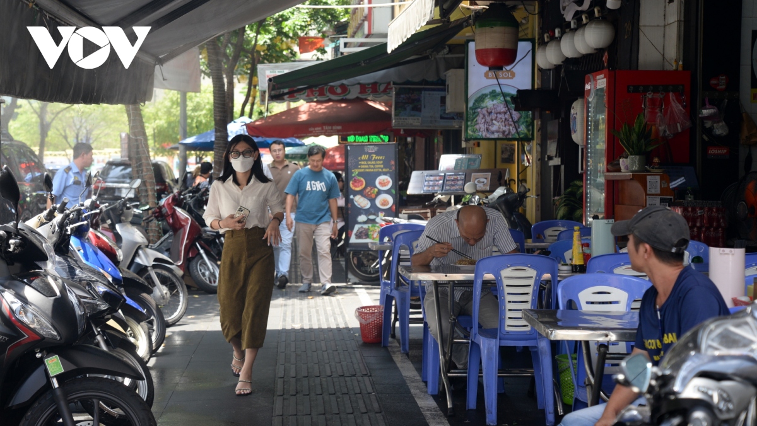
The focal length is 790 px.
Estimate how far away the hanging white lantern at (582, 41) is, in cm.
976.6
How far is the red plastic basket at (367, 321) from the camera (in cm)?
820.3
